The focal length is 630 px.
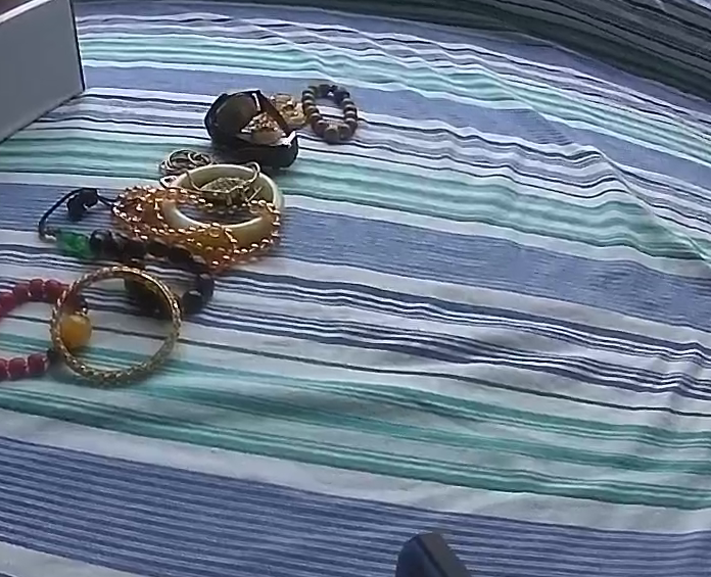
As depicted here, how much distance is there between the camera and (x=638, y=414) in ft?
1.094

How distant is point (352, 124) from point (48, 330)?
0.292 metres

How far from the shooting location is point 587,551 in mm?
268

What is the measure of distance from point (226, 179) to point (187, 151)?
0.051 meters

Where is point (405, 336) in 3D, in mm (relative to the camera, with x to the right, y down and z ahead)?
(27, 25, 342)

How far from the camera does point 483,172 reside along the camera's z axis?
48.5cm

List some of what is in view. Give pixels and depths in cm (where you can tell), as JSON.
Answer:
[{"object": "white bangle", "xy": [205, 213]}, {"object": "red bead bracelet", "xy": [8, 331]}, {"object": "brown bead bracelet", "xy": [330, 109]}, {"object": "yellow bead", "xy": [77, 332], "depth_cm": 29.7}]

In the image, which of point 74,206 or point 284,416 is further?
point 74,206

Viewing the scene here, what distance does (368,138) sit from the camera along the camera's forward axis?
1.624 ft

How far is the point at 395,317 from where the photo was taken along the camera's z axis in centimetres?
35.5

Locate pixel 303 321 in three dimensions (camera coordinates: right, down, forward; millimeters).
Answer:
(-28, 18, 342)

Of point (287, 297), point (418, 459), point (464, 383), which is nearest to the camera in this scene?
point (418, 459)

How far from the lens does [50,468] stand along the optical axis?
25.0 centimetres

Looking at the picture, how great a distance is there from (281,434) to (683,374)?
0.262m

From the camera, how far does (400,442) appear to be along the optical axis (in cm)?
29.4

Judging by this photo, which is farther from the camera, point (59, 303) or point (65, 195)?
point (65, 195)

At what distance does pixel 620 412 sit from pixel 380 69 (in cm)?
40.2

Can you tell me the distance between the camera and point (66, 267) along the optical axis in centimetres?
34.3
